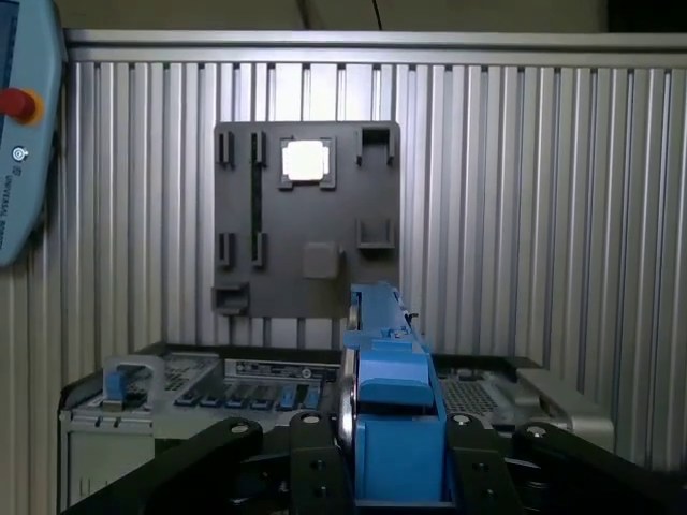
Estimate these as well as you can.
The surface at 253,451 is thirty-seven centimetres above the work surface.
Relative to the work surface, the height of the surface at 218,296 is three centimetres.
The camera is forty-seven centimetres above the work surface.
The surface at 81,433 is sixteen centimetres above the work surface.
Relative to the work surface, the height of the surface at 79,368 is zero centimetres.
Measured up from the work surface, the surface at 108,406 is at sixteen centimetres.
